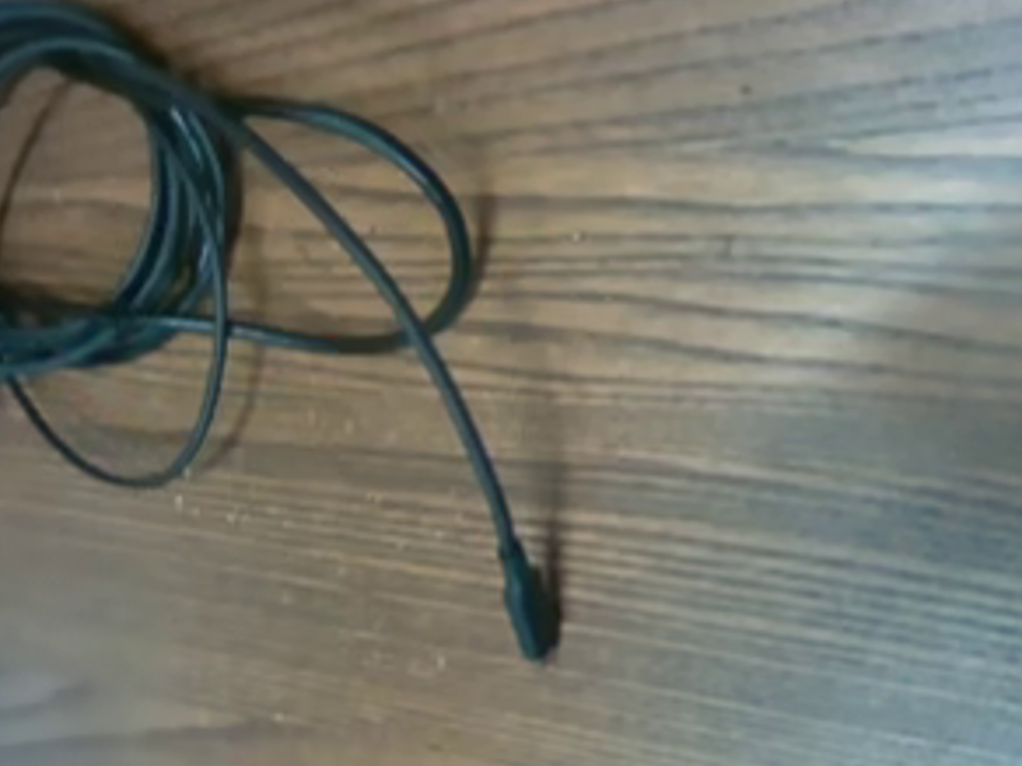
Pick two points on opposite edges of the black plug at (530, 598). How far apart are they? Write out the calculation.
True size ≈ 3.3 cm
Opposite edges: (512, 539), (548, 656)
Size in the image = √((548 − 512)² + (656 − 539)²) = 122 px
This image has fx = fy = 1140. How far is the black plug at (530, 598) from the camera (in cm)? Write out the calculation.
Depth = focal length × true size ÷ size in the image = 1140 × 3.3 ÷ 122 = 30.8 cm
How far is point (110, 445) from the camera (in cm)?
35.2
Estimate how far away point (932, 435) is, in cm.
24.1
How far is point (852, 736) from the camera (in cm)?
26.9
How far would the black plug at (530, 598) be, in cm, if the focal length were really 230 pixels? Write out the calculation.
Depth = focal length × true size ÷ size in the image = 230 × 3.3 ÷ 122 = 6.2 cm
